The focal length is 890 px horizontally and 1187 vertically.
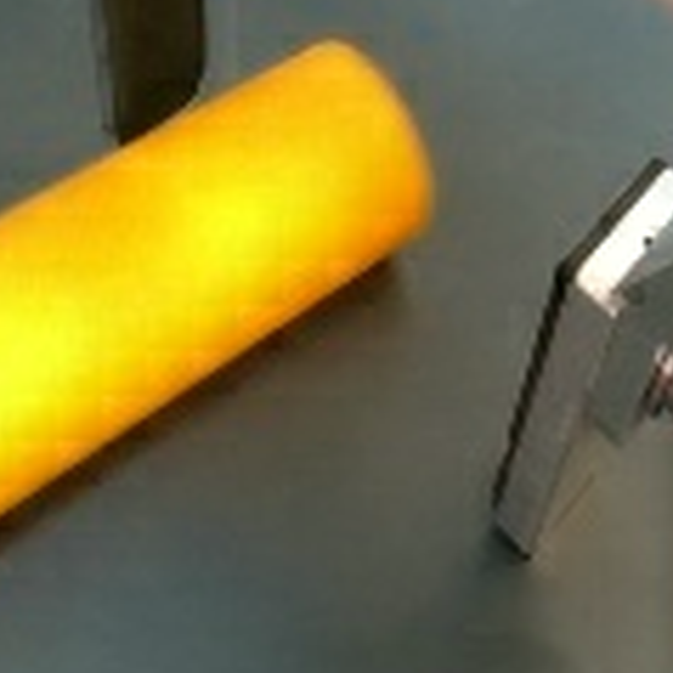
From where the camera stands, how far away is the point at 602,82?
0.196 metres

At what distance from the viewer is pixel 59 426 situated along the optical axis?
0.122 meters

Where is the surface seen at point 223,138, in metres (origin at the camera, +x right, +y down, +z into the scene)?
(-0.018, -0.023, 0.141)

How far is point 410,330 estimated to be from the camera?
154 millimetres

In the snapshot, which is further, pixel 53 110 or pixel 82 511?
pixel 53 110

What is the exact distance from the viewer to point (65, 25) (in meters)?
0.201

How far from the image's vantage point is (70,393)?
12.2 centimetres

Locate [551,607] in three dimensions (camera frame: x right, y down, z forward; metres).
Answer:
(0.030, 0.029, 0.125)

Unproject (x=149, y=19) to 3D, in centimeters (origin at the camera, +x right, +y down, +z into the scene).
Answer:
(-3.0, -3.7, 14.2)

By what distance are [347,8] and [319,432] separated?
0.314 feet

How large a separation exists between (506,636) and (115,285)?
6.7 centimetres

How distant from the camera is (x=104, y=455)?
0.446 feet

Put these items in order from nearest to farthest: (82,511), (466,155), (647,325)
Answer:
1. (647,325)
2. (82,511)
3. (466,155)

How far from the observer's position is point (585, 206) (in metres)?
0.174

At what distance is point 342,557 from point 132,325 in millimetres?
39

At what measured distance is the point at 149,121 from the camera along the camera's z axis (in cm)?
14.3

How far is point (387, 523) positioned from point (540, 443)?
24 mm

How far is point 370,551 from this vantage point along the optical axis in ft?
0.423

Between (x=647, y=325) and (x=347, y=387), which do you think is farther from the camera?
(x=347, y=387)

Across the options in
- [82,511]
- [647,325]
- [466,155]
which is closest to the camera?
[647,325]

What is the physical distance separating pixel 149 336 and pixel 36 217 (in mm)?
22

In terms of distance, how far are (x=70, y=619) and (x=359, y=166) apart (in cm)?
6.9

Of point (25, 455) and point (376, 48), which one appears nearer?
point (25, 455)
